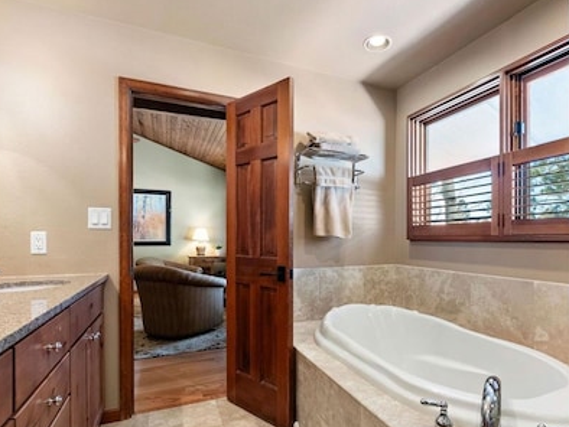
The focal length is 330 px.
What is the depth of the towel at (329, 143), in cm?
234.1
